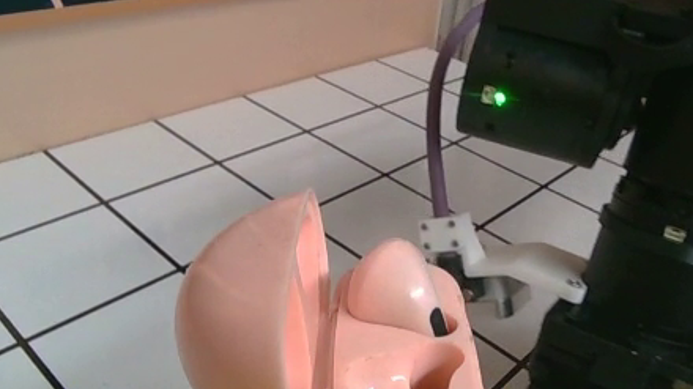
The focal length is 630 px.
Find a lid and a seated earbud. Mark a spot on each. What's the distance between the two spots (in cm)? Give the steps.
Lid: pixel (252, 303), depth ≈ 6.9 cm
Seated earbud: pixel (392, 292), depth ≈ 9.0 cm
Difference across the image ≈ 1.6 cm
Depth difference = 9.0 - 6.9 = 2.1 cm
Straight-line distance = √(difference across the image² + depth difference²) = √(1.6² + 2.1²) = 2.6 cm
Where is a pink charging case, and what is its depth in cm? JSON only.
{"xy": [281, 363], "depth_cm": 6.4}
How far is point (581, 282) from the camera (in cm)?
26.3
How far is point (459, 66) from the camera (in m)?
0.789
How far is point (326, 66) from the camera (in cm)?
71.3
